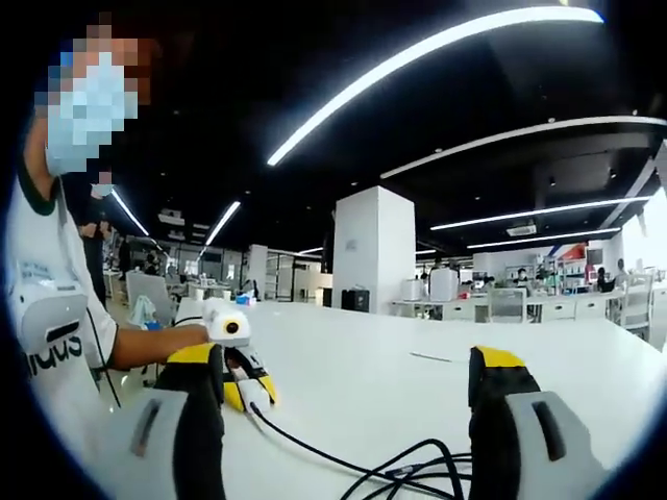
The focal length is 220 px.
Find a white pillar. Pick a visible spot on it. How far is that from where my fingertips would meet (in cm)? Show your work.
Where the fingertips would meet: pixel (364, 344), depth ~ 12.8 cm
White pillar: pixel (373, 250), depth ~ 344.3 cm
Ahead = object depth - fingertip depth = 344.3 - 12.8 = 331.5 cm
Right of the fingertips ~ 42.2 cm
Down from the fingertips ~ -12.4 cm
Total distance = sqrt(ahead**2 + right**2 + down**2) = sqrt(331.5**2 + 42.2**2 + (-12.4)**2) = 334.4 cm
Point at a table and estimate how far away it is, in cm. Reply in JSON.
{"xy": [365, 365], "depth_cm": 47.8}
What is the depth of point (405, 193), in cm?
405.3
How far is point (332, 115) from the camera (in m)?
2.104
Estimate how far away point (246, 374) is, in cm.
28.8
